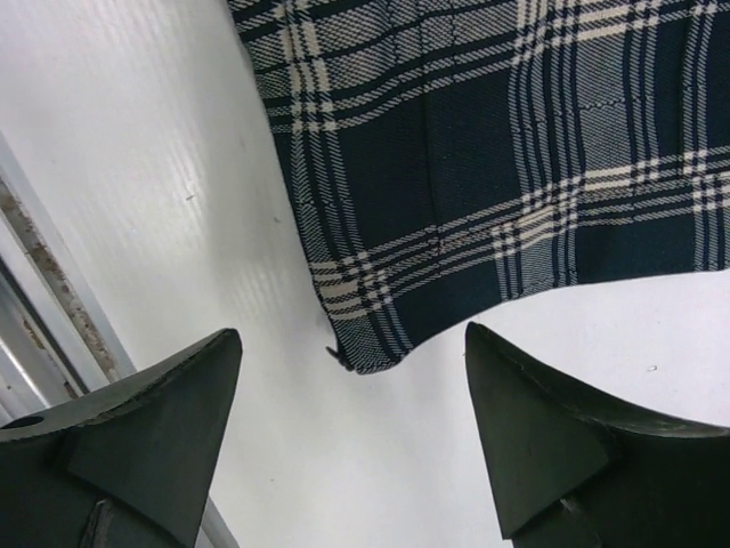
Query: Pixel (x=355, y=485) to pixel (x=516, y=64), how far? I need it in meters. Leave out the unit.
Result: 0.213
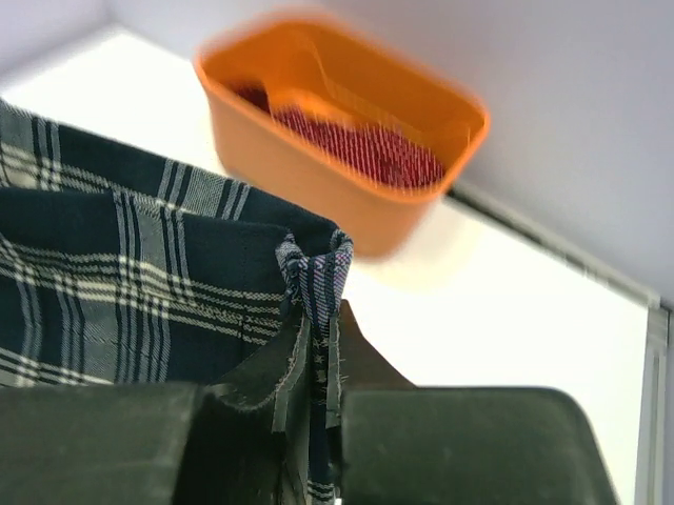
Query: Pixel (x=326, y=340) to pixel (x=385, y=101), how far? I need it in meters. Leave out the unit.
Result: 0.658
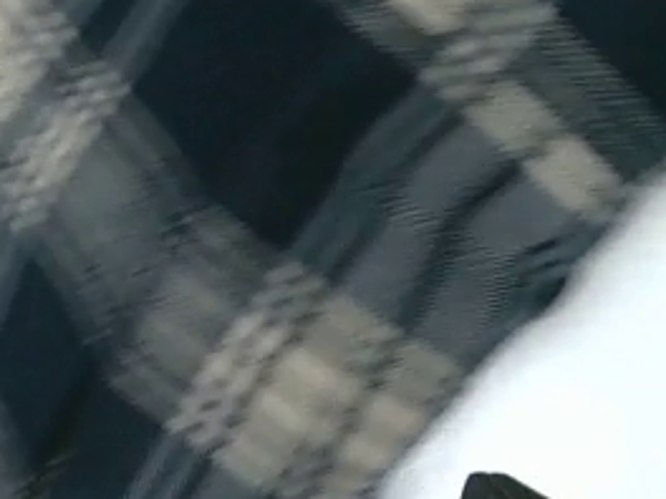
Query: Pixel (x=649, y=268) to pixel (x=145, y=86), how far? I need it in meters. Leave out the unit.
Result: 0.118
